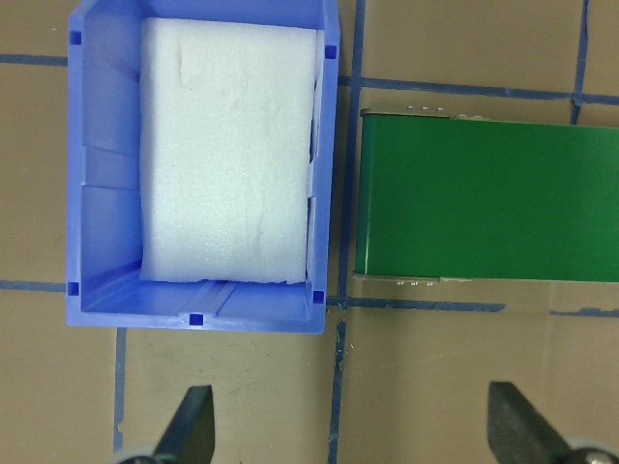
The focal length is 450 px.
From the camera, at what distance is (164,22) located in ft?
1.437

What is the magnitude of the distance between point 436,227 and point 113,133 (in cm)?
30.5

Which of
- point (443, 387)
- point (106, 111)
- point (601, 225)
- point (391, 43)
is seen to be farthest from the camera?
point (443, 387)

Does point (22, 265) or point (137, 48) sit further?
point (22, 265)

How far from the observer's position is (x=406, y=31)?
47.8cm

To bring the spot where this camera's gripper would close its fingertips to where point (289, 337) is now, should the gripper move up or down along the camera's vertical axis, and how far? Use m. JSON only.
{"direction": "down", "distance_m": 0.059}

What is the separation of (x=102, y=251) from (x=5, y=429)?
11.34 inches

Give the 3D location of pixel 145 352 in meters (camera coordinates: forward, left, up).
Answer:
(0.496, 0.184, -0.131)

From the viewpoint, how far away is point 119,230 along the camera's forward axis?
410 millimetres

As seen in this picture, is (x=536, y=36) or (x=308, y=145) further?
(x=536, y=36)

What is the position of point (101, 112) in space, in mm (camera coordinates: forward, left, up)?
(369, 174, 100)

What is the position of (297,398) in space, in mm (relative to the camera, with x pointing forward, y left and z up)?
(507, 17, -187)

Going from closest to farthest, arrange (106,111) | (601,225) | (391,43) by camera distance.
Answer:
1. (106,111)
2. (601,225)
3. (391,43)

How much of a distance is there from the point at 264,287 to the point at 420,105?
0.256 meters

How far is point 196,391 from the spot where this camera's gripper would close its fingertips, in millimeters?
53

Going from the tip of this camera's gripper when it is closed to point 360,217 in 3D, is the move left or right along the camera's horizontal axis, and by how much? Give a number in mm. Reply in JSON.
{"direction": "right", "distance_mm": 33}

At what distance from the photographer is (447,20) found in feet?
1.571

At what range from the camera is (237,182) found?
44.9 cm

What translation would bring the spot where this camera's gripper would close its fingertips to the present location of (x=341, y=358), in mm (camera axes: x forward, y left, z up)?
(345, -21, -83)

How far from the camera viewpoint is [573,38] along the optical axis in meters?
0.486

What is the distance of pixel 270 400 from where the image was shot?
506mm

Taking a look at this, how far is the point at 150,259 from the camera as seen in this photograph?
17.66 inches

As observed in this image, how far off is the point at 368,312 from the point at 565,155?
0.253 m

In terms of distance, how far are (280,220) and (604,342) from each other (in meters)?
0.401

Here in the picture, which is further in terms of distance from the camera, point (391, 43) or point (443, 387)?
point (443, 387)

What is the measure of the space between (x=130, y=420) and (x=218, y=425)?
0.098m

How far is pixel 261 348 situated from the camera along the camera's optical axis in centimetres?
50.0
